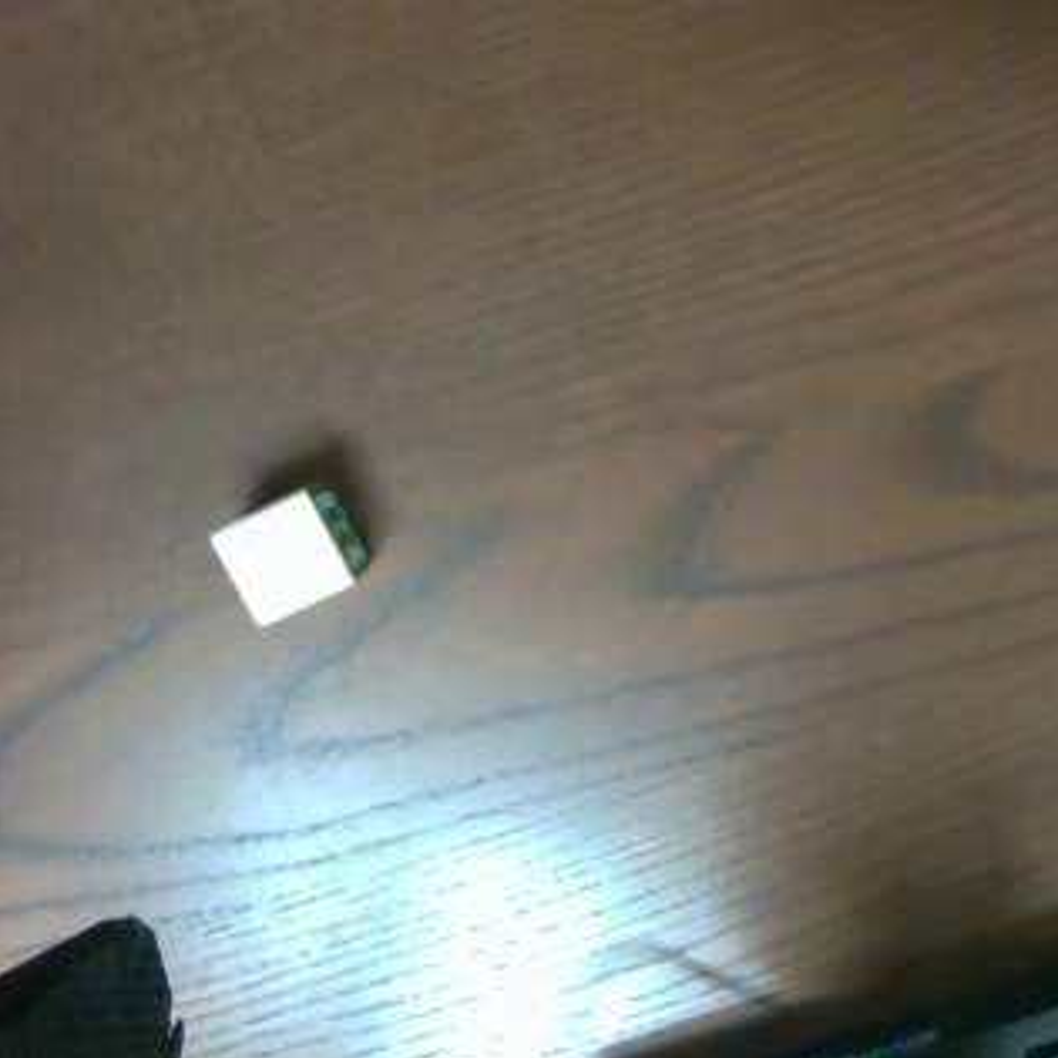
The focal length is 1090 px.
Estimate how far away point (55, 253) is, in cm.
31.6
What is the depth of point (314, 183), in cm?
31.8
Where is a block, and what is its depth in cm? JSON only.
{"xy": [293, 555], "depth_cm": 30.8}
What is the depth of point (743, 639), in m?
0.35
